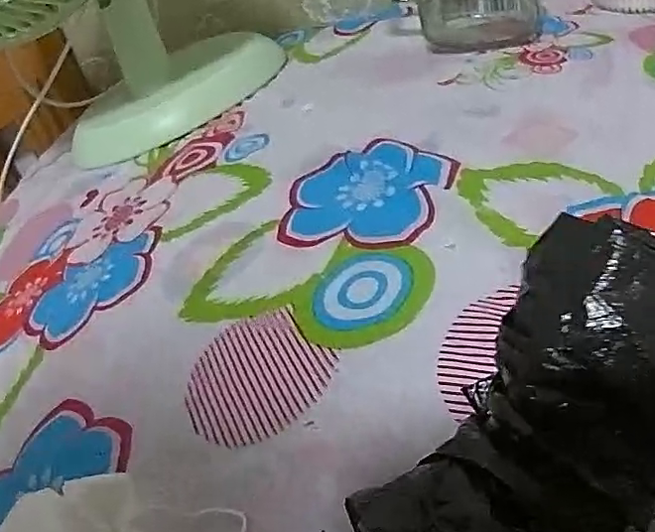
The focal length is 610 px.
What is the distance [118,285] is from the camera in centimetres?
26.9

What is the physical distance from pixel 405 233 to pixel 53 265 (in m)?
0.20

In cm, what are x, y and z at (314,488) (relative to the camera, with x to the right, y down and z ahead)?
(-0.5, 5.7, 15.3)

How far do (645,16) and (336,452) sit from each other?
362 mm

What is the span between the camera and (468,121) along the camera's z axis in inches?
11.08

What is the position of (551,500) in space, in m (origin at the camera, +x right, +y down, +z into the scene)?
(0.041, 0.043, 0.102)

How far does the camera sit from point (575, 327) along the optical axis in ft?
0.33

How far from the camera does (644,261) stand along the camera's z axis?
10.1 centimetres

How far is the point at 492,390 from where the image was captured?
0.389 ft

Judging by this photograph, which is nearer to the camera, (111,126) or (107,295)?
(107,295)

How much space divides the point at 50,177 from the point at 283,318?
1.031 ft

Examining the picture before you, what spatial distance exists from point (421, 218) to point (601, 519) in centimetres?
14.7

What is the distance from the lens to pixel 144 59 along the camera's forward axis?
41.7 cm

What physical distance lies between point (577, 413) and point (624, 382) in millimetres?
12

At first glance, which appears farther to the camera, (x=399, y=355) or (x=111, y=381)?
(x=111, y=381)

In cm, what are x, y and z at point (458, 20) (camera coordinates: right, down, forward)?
(6.9, -15.0, 34.3)

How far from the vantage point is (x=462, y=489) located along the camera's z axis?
111 millimetres

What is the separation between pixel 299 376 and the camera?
7.29 inches

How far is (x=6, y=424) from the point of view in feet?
0.74

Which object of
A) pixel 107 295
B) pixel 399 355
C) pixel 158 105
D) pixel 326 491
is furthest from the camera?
pixel 158 105

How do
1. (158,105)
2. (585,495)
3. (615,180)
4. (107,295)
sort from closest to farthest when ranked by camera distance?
(585,495), (615,180), (107,295), (158,105)

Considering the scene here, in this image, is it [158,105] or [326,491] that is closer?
[326,491]
